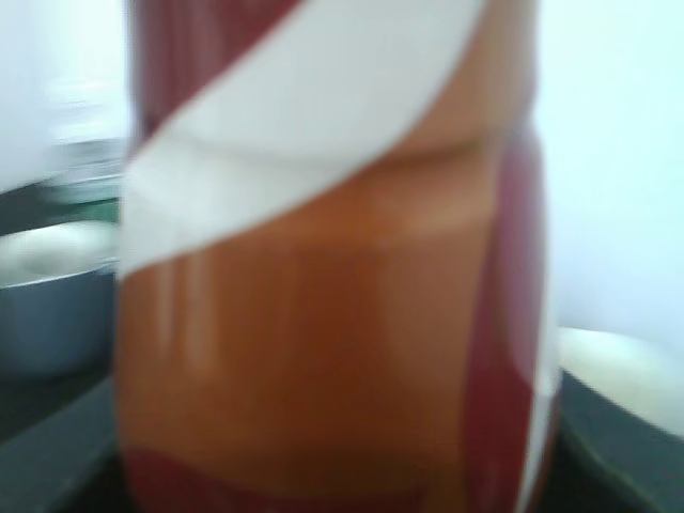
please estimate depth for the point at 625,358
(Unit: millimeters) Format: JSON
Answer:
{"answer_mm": 347}
